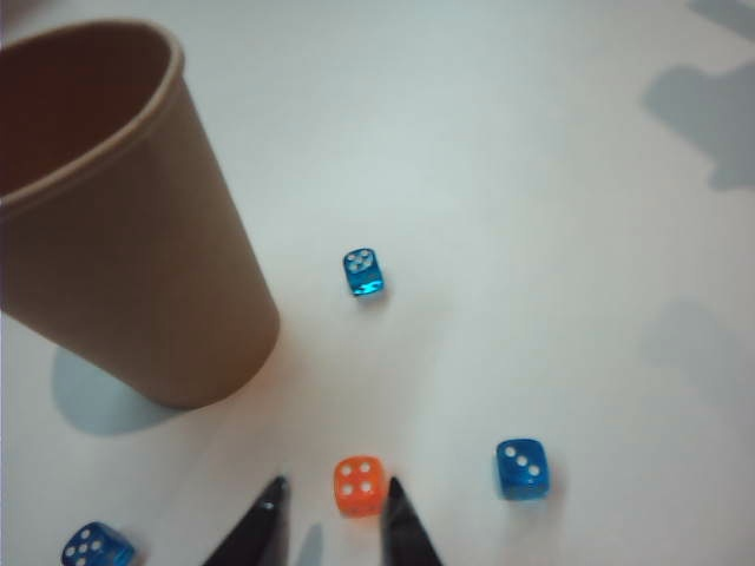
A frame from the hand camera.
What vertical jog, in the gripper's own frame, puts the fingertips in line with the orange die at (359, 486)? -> It's 3.0 cm down.
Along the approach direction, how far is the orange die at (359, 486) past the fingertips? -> That'd be 2.8 cm.
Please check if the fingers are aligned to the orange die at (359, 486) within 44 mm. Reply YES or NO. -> YES
